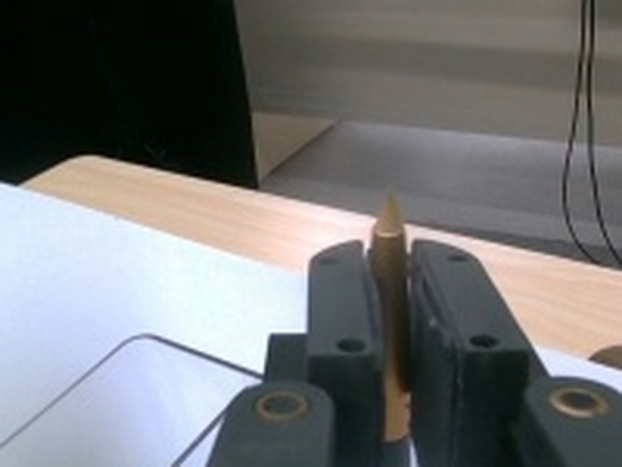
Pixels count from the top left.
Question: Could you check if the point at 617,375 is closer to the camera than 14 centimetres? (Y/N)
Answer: N

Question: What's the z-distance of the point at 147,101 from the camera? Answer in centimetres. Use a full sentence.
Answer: The depth of the point at 147,101 is 153.6 centimetres.

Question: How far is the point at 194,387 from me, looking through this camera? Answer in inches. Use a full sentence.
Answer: The point at 194,387 has a depth from the camera of 7.9 inches.

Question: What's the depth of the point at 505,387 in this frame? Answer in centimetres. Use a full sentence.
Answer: The estimated depth of the point at 505,387 from the camera is 7.5 centimetres.

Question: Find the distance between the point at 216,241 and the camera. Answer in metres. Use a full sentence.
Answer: Along the camera's viewing axis, the point at 216,241 is 0.489 metres out.

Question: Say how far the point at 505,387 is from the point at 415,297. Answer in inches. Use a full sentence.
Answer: Measured point to point, the point at 505,387 and the point at 415,297 are 0.9 inches apart.

